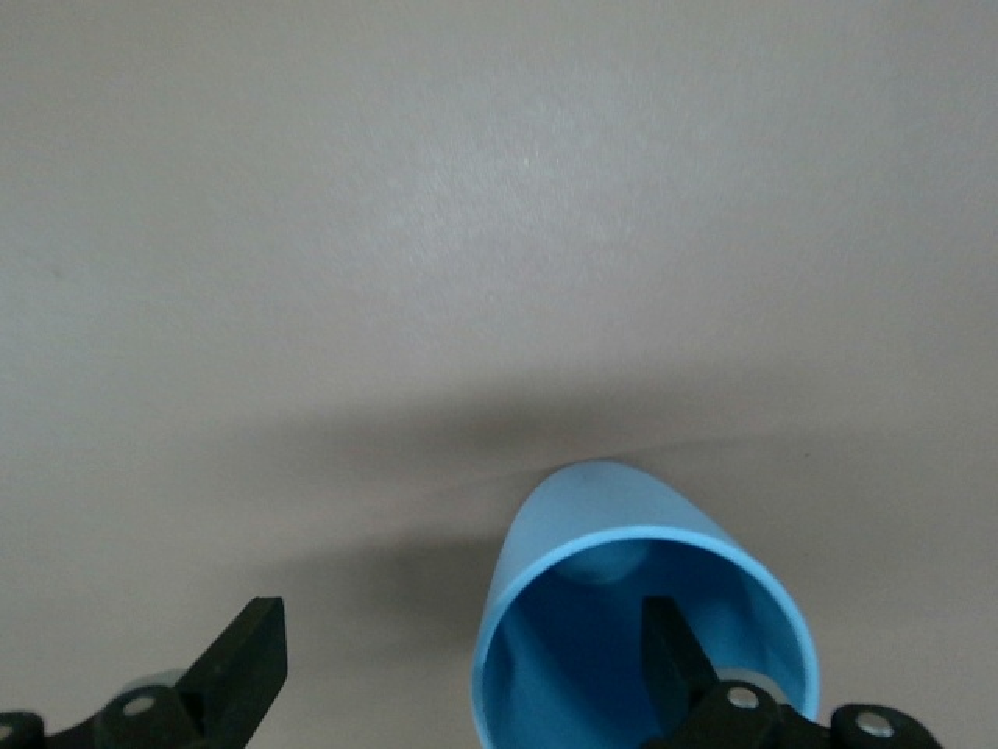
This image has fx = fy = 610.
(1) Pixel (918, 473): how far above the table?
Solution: roughly 0.0 cm
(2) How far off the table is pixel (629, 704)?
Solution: roughly 5.3 cm
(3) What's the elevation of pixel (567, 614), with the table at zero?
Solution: roughly 1.9 cm
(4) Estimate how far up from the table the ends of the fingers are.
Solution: roughly 5.8 cm
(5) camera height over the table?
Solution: roughly 21.0 cm
